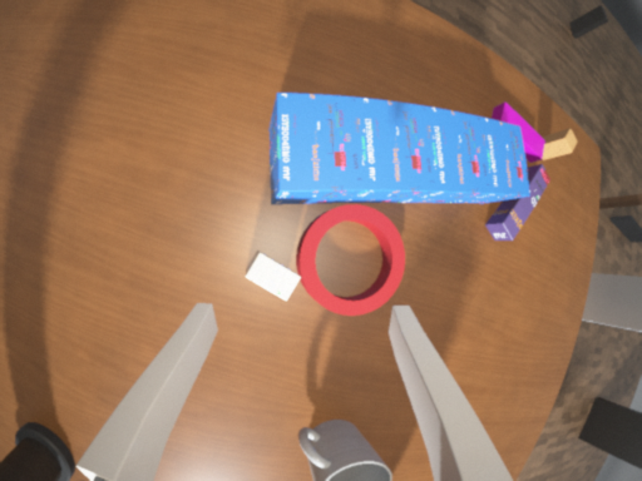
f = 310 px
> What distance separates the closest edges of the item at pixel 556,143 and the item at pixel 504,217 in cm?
about 4.9 cm
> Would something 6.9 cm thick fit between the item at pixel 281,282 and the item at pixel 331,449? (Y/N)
Y
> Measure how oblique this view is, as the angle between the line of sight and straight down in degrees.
about 13 deg
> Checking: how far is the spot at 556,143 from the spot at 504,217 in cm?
about 16.4 cm
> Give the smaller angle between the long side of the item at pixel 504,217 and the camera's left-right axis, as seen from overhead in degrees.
about 43 deg
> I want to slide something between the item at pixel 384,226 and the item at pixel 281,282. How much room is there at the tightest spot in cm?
about 0.7 cm
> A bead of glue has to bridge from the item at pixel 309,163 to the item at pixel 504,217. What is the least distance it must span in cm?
about 2.1 cm
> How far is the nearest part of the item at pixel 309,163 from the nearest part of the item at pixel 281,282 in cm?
about 4.4 cm
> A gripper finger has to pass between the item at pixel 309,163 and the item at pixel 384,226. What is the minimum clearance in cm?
about 0.4 cm
